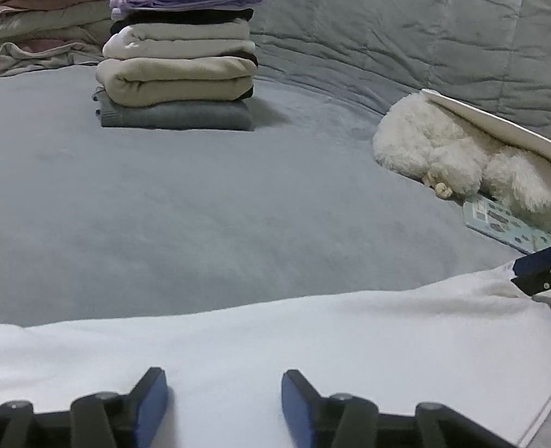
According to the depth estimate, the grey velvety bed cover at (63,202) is 27.8 centimetres from the camera.
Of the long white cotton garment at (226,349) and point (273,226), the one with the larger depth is point (273,226).
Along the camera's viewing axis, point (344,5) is 77.9 centimetres out.
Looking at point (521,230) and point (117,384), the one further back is point (521,230).
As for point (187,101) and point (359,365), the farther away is point (187,101).
